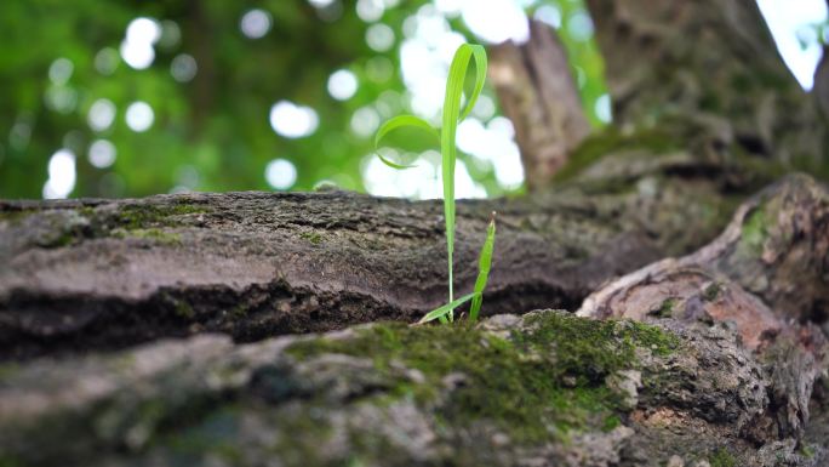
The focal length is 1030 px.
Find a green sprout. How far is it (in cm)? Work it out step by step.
Pixel: (447, 170)
Edge pixels: (452, 320), (459, 46)
Size in pixels = sqrt((459 - 452)^2 + (320 - 46)^2) = 274 px
True size: about 9.0 cm
Distance from the camera = focal length * true size / size in pixels = 1030 * 9.0 / 274 = 33.8 cm
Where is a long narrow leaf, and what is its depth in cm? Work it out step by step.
Pixel: (452, 131)
Edge pixels: (450, 318), (464, 44)
Size in pixels = sqrt((464 - 450)^2 + (318 - 44)^2) = 274 px
True size: about 9.0 cm
Distance from the camera = focal length * true size / size in pixels = 1030 * 9.0 / 274 = 33.8 cm
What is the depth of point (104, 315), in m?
0.280
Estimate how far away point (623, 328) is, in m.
0.321
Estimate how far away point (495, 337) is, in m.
0.297
